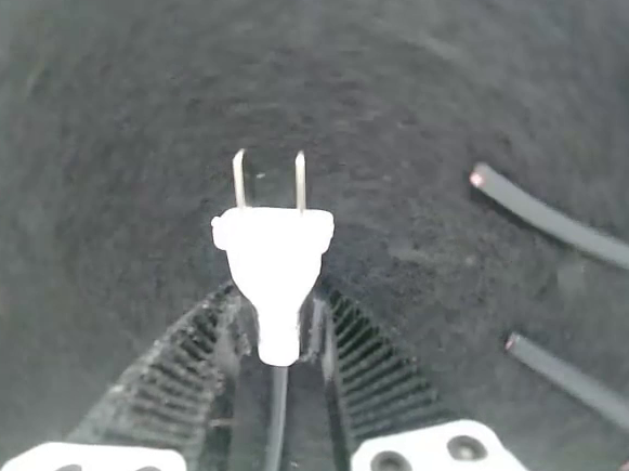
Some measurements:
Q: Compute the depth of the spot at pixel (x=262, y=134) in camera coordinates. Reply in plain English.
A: The z-distance from the camera to the spot at pixel (x=262, y=134) is 103 mm.
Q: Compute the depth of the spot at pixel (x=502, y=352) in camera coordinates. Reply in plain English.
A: The z-distance from the camera to the spot at pixel (x=502, y=352) is 123 mm.
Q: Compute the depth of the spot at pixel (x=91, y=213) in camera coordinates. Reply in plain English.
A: The z-distance from the camera to the spot at pixel (x=91, y=213) is 109 mm.
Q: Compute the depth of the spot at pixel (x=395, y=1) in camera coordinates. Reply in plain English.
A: The z-distance from the camera to the spot at pixel (x=395, y=1) is 93 mm.
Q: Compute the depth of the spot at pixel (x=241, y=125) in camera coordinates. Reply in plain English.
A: The z-distance from the camera to the spot at pixel (x=241, y=125) is 102 mm.
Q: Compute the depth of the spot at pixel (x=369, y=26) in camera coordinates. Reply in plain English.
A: The z-distance from the camera to the spot at pixel (x=369, y=26) is 95 mm.
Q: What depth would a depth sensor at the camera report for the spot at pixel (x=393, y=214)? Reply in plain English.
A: Seen from the camera, the spot at pixel (x=393, y=214) lies at a depth of 109 mm.
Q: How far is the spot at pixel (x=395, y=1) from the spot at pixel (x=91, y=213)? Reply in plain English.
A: The spot at pixel (x=395, y=1) and the spot at pixel (x=91, y=213) are 78 mm apart.
